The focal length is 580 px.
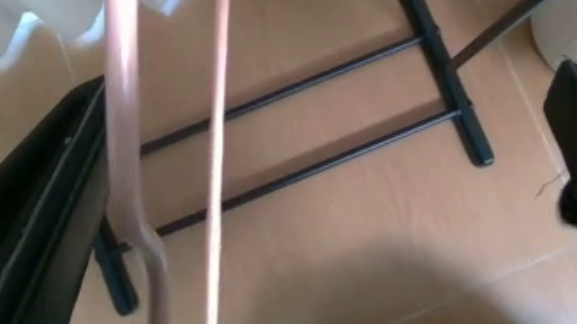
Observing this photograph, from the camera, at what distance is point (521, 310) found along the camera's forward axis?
3.720 feet

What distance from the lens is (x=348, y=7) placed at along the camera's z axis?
1184mm

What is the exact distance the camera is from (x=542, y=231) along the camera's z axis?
3.752 ft

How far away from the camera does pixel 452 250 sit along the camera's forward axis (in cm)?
114.7

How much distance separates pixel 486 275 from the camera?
3.745ft

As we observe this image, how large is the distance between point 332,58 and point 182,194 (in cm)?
40.6

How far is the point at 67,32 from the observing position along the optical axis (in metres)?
1.148

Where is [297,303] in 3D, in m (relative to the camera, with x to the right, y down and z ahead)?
(0.018, 0.268, 1.146)

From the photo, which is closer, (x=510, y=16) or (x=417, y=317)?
(x=510, y=16)

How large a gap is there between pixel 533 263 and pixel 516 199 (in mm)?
125

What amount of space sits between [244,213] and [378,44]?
43.6 cm

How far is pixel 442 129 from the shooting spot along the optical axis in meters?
1.161

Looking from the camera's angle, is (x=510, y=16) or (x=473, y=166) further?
(x=473, y=166)

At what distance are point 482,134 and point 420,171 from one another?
140 mm

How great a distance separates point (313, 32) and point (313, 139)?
0.730 ft

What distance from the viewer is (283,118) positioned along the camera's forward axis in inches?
46.20

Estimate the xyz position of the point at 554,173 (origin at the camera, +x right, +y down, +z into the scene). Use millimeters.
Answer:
(525, 20, 1144)

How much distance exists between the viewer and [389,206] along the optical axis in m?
1.156

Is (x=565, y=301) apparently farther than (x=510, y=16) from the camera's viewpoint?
Yes

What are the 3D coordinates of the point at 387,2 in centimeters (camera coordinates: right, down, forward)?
(20.6, -33.4, 118.2)

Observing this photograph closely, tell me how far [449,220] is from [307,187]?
28.3cm
